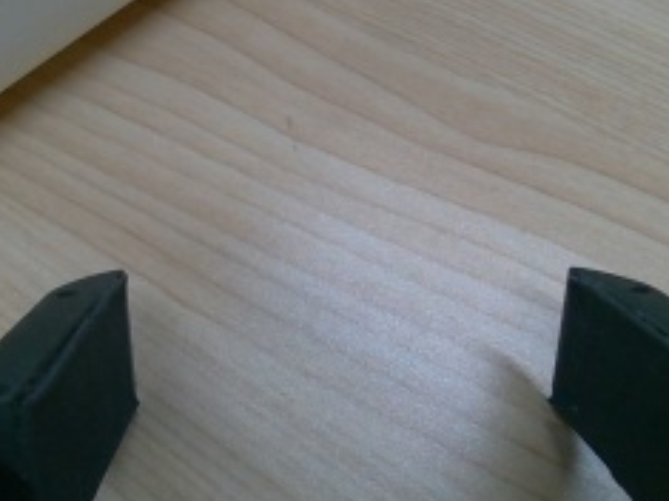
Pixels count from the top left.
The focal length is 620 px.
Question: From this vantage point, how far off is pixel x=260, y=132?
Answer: 0.137 metres from the camera.

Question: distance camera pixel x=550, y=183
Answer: Maybe 0.138 metres.

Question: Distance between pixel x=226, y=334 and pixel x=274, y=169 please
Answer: Just about 0.039 metres.

